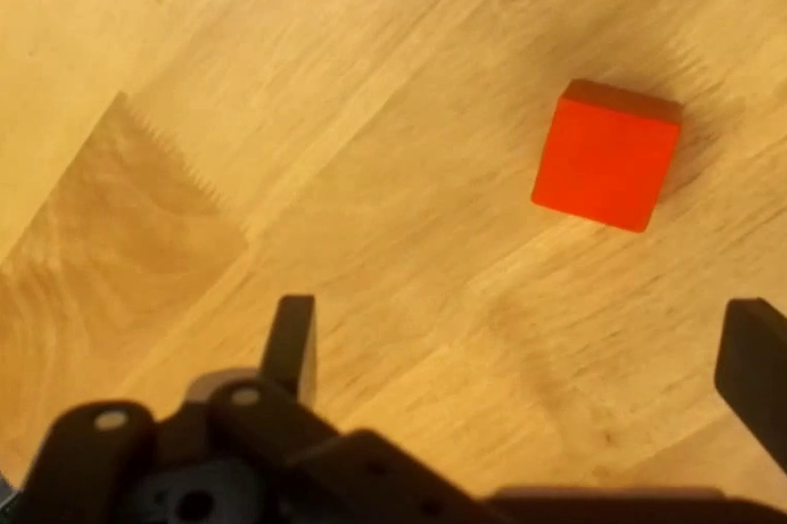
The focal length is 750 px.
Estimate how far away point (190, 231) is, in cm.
30.4
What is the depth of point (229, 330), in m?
0.32
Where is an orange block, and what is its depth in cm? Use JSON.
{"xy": [614, 131], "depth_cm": 20.5}
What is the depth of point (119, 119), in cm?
29.6
